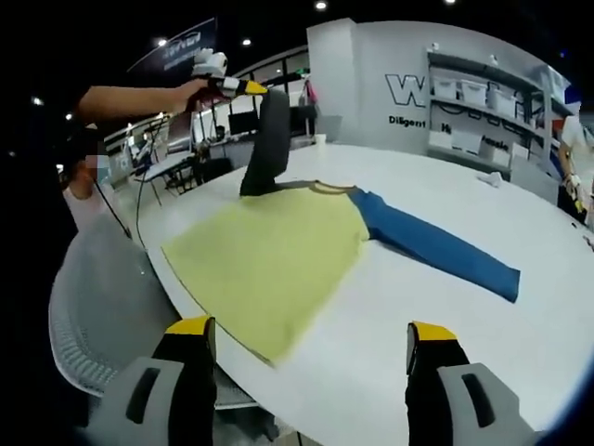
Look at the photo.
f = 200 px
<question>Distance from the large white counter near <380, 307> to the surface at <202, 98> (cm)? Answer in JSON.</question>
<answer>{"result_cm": 50}</answer>
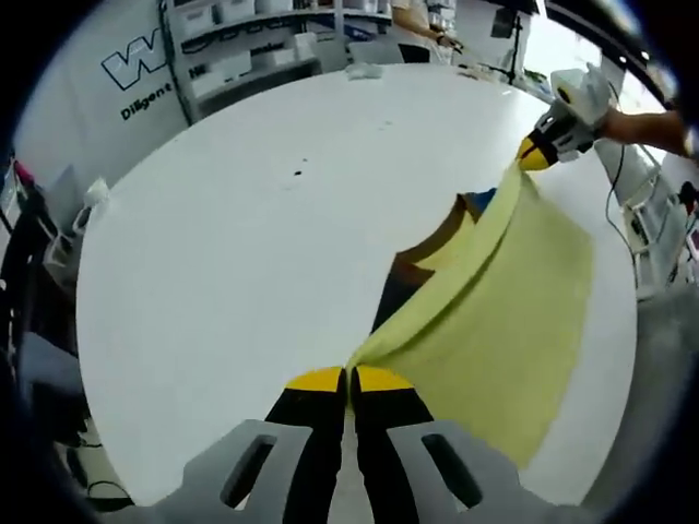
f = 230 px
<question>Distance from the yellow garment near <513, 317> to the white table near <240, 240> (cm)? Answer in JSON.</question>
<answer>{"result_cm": 28}</answer>
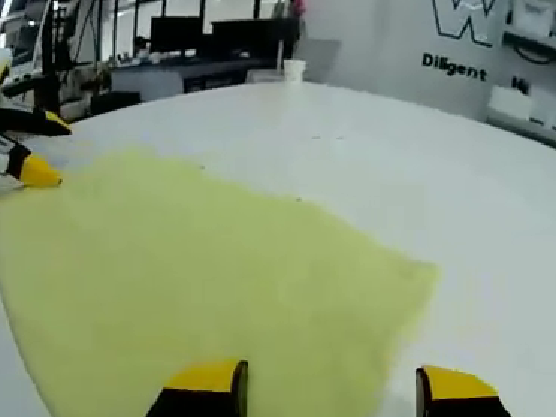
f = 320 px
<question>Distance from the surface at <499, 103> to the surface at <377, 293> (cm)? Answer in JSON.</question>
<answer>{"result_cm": 193}</answer>
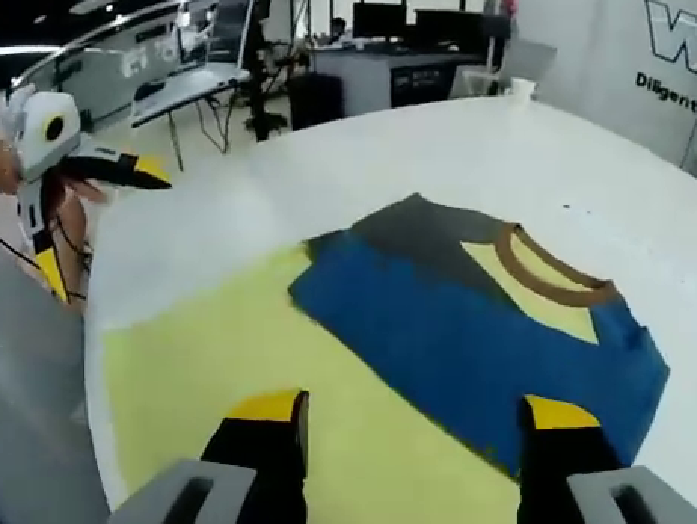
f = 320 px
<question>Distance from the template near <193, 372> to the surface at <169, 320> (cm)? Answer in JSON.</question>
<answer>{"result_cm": 7}</answer>
